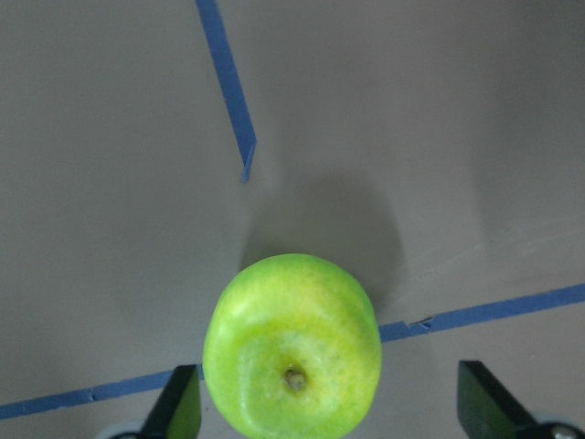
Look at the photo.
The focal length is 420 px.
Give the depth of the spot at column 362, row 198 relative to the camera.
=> ~21.0cm
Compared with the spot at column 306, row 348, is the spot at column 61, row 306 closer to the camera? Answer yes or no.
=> no
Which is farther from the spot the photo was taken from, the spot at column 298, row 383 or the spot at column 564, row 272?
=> the spot at column 564, row 272
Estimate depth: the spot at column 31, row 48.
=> ~20.8cm
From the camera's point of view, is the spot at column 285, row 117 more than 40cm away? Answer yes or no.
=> no
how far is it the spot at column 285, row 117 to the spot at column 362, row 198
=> ~5.5cm
